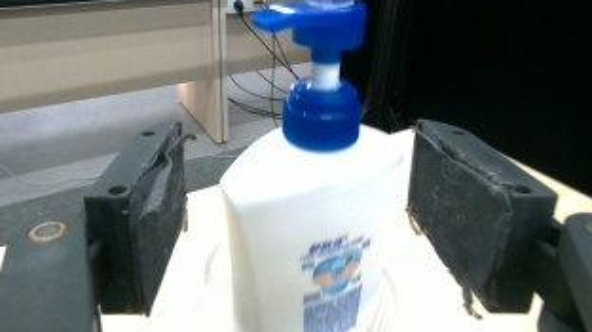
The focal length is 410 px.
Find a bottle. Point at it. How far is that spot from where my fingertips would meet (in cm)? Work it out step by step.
Where the fingertips would meet: pixel (303, 143), depth ~ 11.2 cm
Bottle: pixel (308, 184), depth ~ 18.1 cm
Forward = object depth - fingertip depth = 18.1 - 11.2 = 6.9 cm
Right of the fingertips ~ 0.9 cm
Down from the fingertips ~ 2.2 cm
Distance = sqrt(forward**2 + right**2 + down**2) = sqrt(6.9**2 + 0.9**2 + 2.2**2) = 7.3 cm
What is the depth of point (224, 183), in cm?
19.0
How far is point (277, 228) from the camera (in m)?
0.185
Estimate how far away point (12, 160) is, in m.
1.786
